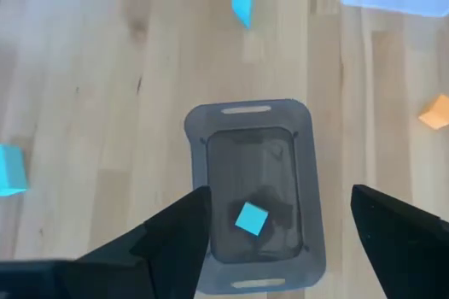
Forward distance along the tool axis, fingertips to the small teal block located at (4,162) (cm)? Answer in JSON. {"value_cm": 23.0}
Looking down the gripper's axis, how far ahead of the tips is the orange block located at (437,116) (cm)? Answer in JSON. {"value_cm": 25.7}
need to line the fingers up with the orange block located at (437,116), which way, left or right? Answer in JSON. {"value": "right"}
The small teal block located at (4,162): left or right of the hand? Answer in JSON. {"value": "left"}
